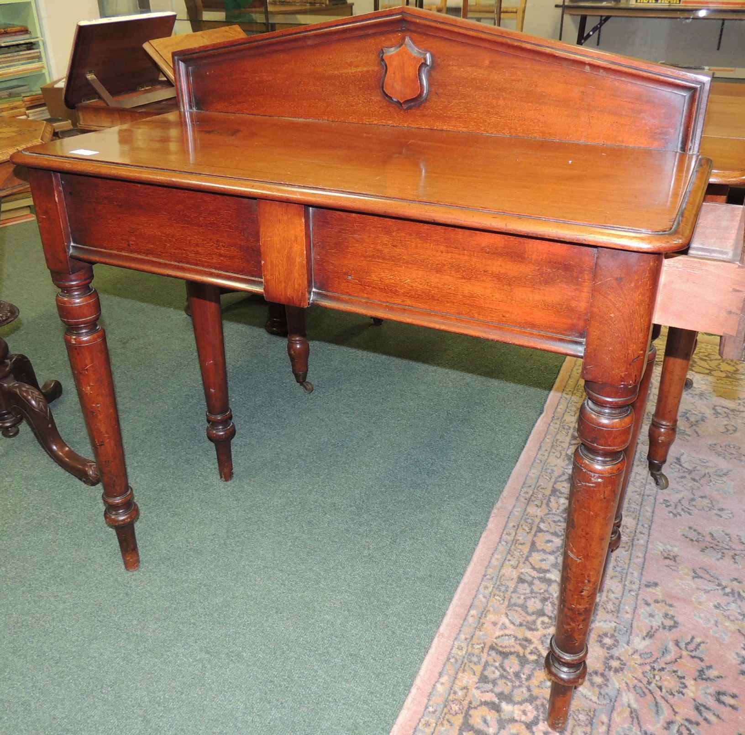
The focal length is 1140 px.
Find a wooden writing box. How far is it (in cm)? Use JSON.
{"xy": [118, 71], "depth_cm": 292.4}
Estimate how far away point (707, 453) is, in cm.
233.5
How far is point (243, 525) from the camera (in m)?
2.099
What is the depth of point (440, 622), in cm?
185.8
